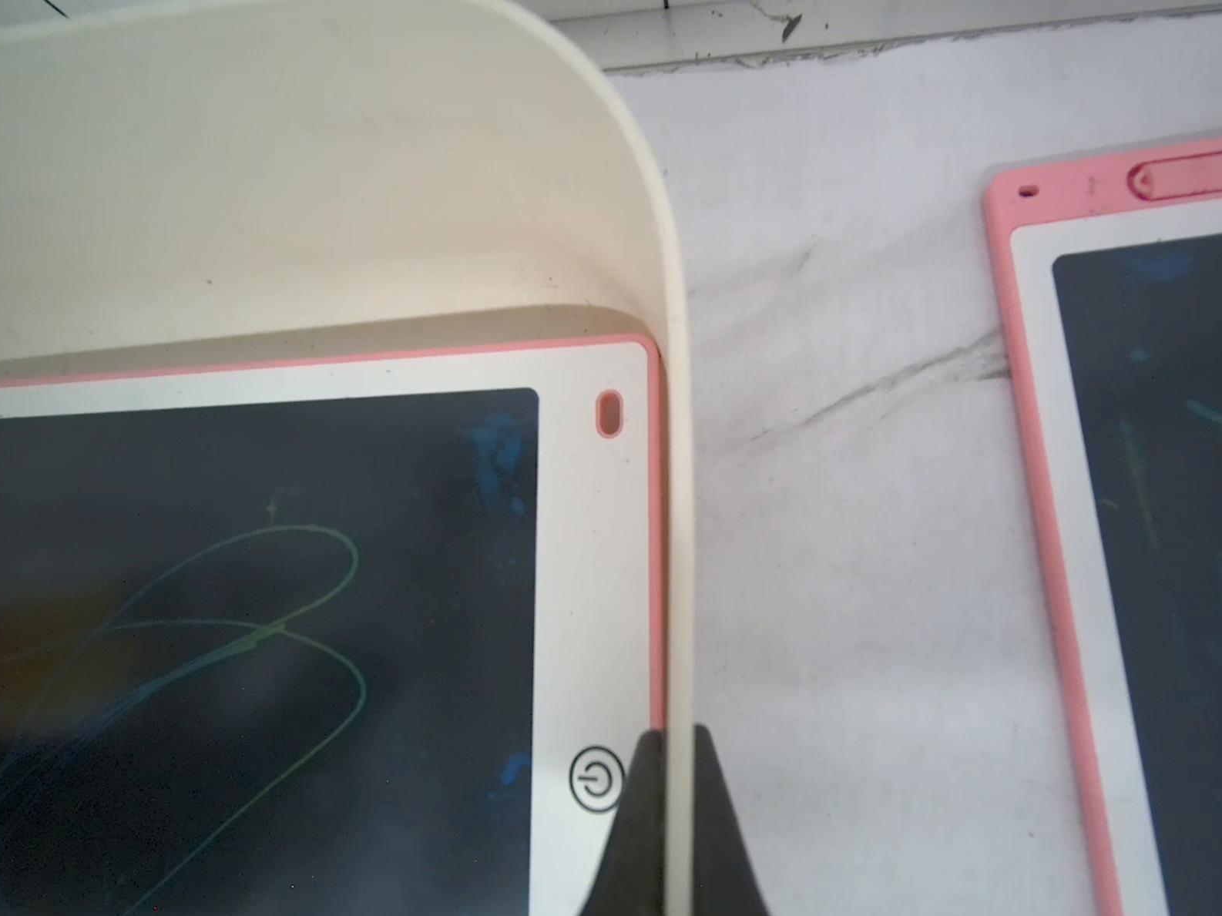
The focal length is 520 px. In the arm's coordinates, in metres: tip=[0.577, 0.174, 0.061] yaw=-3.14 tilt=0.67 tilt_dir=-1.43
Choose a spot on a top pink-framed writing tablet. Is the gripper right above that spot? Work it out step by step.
Top pink-framed writing tablet: pixel (1215, 277)
Spot straight below the gripper: (676, 757)
Offset right in the image ≈ 0.123 m
Offset up in the image ≈ 0.095 m
Image right, in the arm's axes = (cos(yaw), sin(yaw)) = (cos(-3.14), sin(-3.14)) = (-1.000, -0.002)
Image up, in the arm's axes = (-sin(yaw), cos(yaw)) = (0.002, -1.000)
Move = offset right × image right + offset up × image up = 0.123 × (-1.000, -0.002) + 0.095 × (0.002, -1.000) = (-0.123, -0.095) m
Goal = tip + move = (0.577, 0.174) + (-0.123, -0.095) = (0.454, 0.079) m
Distance to move = √((-0.123)² + (-0.095)²) = 0.155 m
Lined up (within 0.02 m)? 0.155 ≥ 0.02, so no
